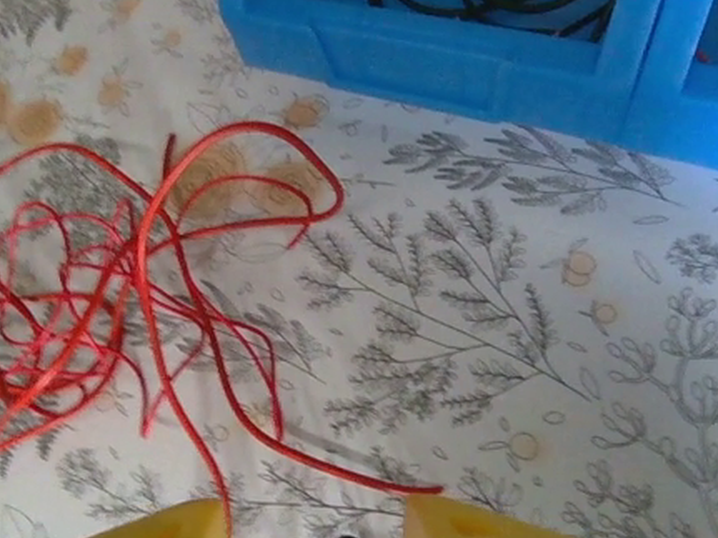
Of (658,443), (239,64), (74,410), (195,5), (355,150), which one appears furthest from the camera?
(195,5)

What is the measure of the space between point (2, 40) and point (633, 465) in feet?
1.22

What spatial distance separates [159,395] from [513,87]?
173 millimetres

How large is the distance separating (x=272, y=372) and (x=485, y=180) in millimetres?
112

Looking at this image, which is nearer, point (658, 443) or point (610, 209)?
point (658, 443)

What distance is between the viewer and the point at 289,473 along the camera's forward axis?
22.9cm

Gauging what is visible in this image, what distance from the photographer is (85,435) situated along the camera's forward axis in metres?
0.25

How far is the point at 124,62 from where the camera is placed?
0.33 m

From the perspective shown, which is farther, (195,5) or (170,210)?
(195,5)

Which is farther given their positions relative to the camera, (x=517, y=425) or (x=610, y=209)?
(x=610, y=209)

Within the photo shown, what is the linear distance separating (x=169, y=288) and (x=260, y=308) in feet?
0.14

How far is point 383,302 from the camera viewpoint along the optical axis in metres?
0.25

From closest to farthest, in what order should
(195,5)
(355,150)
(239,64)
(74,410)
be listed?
1. (74,410)
2. (355,150)
3. (239,64)
4. (195,5)

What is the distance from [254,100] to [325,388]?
141 millimetres

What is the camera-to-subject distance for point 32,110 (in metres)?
0.32

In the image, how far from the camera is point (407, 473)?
22.3cm

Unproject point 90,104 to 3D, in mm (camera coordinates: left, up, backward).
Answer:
(135, 83, -318)

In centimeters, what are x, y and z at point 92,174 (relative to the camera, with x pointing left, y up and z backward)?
(12.6, 4.5, -30.0)

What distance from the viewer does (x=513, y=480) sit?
0.711 feet

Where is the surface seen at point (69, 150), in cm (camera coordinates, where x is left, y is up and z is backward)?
(14.2, 5.8, -30.8)

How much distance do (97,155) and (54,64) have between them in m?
0.08

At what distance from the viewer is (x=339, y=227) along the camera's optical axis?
0.872ft

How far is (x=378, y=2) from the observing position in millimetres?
300
